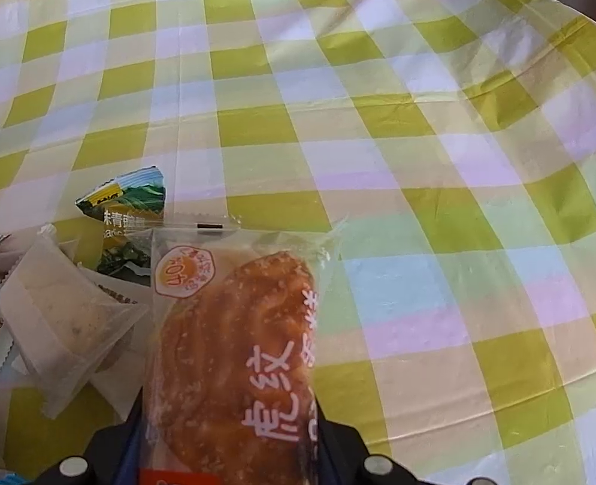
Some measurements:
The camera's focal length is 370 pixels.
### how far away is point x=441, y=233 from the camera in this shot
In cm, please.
21.5 centimetres.

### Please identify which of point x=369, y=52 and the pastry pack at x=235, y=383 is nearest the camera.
The pastry pack at x=235, y=383.

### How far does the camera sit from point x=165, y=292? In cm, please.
10.2 centimetres.

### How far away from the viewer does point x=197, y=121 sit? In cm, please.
27.8 centimetres.

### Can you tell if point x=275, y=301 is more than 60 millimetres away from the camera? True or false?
True.

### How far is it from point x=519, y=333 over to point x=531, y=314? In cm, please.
1.9 centimetres.

